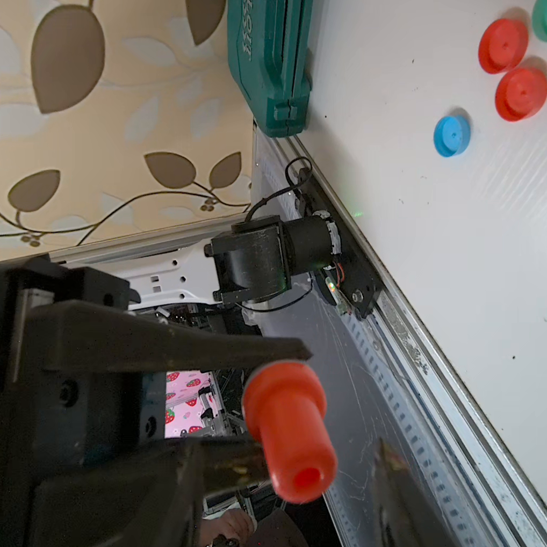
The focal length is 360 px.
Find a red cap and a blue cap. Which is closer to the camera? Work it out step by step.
Red cap: at (505, 39), depth ≈ 19.7 cm
Blue cap: at (452, 137), depth ≈ 24.2 cm
Comparison: 19.7 < 24.2
Answer: red cap
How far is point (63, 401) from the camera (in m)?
0.119
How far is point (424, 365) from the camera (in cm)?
33.0
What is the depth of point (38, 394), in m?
0.111
